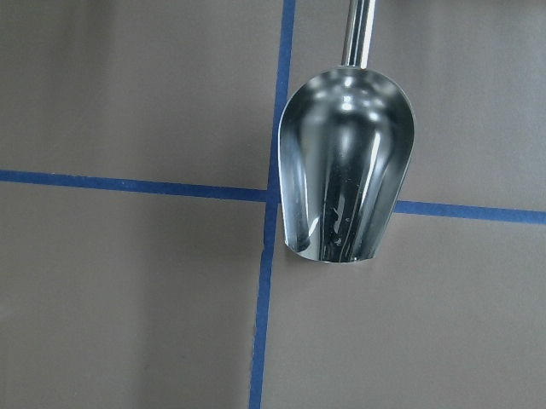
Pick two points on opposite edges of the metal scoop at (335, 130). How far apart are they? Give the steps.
True size ≈ 9.5 cm
Edge pixels: (279, 129), (414, 133)
Apparent size = √((414 - 279)² + (133 - 129)²) = 135 px
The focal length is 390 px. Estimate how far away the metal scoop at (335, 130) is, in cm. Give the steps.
Distance from the camera = focal length × true size / apparent size = 390 × 9.5 / 135 = 27.4 cm
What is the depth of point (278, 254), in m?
0.326
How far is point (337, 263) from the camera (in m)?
0.322
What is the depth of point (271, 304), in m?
0.325
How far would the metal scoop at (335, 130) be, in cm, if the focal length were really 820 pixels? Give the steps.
Distance from the camera = focal length × true size / apparent size = 820 × 9.5 / 135 = 57.7 cm
